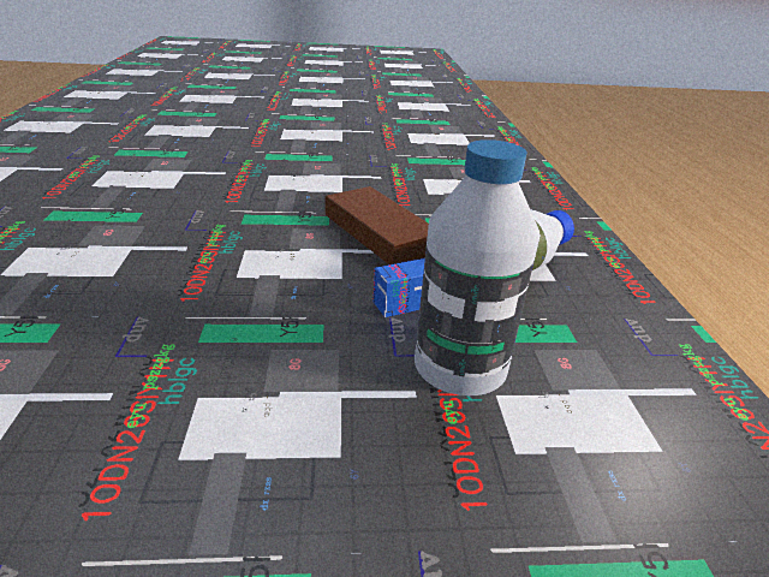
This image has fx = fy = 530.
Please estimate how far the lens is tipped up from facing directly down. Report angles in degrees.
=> 57°
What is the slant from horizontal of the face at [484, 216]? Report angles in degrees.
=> 58°
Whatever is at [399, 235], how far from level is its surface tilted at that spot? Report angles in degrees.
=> 0°
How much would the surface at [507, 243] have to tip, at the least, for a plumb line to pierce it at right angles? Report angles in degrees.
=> 58°
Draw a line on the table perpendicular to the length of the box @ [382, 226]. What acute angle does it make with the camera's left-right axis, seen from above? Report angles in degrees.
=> 36°
